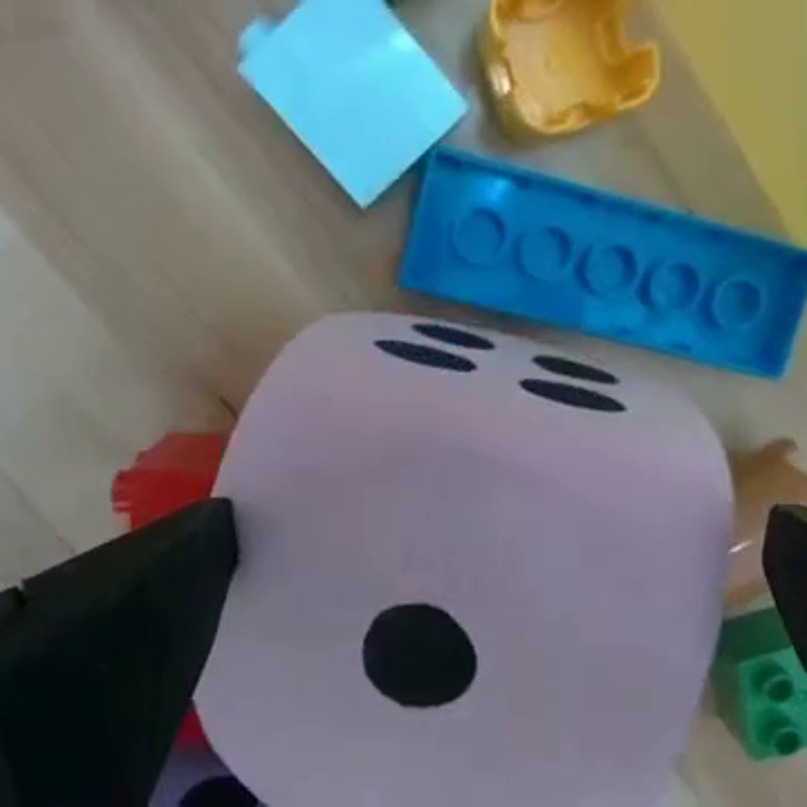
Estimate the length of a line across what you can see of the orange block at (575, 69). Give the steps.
Actual size: about 3.8 cm
Endpoints: (480, 69), (662, 69)
Size in pixels = 662 - 480 = 182 px
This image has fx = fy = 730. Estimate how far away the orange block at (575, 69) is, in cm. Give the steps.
Distance = focal length * actual size / size in pixels = 730 * 3.8 / 182 = 15.2 cm
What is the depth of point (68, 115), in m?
0.16
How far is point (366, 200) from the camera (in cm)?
15.2
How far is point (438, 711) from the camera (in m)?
0.11
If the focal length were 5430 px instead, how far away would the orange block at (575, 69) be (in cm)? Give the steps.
Distance = focal length * actual size / size in pixels = 5430 * 3.8 / 182 = 113.4 cm
